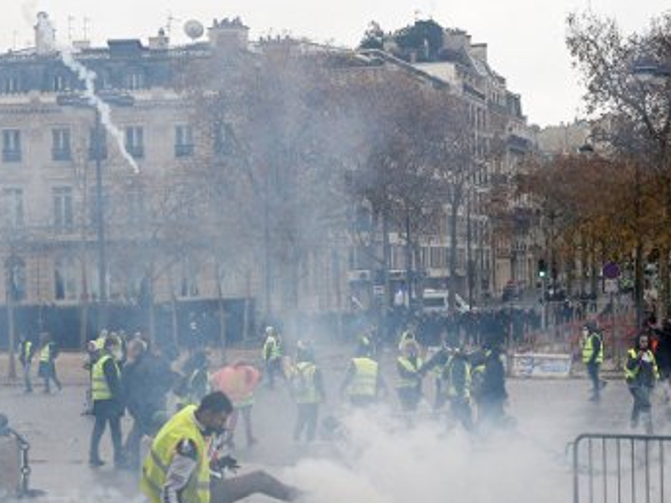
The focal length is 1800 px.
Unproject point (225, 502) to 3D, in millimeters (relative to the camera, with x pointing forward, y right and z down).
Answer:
(10714, -654, 1496)

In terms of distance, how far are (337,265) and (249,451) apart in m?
47.8

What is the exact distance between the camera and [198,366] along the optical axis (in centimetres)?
2385

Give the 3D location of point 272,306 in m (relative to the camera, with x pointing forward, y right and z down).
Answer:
(71.24, -2.48, 2.17)

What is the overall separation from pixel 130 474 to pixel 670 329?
12.8 m

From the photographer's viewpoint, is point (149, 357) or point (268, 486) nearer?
point (268, 486)

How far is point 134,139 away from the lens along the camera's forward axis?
260 ft

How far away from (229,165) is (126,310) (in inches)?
519

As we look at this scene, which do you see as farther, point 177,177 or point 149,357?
point 177,177

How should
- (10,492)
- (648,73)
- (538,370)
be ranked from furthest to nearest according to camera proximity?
1. (538,370)
2. (648,73)
3. (10,492)

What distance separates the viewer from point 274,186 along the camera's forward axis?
59446mm

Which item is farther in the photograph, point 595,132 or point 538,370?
point 595,132

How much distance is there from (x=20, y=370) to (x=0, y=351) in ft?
60.8

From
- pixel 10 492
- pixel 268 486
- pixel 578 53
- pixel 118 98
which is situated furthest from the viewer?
pixel 118 98

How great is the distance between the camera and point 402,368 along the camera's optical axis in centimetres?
2462

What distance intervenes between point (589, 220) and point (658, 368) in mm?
41194

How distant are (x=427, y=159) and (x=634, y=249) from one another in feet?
29.3

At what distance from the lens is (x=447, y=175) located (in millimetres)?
75651

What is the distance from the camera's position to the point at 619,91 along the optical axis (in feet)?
196

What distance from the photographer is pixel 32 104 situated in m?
78.2

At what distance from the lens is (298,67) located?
5923cm

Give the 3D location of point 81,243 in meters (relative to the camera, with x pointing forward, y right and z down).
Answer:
(70.63, -10.02, -0.31)

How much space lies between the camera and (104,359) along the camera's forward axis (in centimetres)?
2309
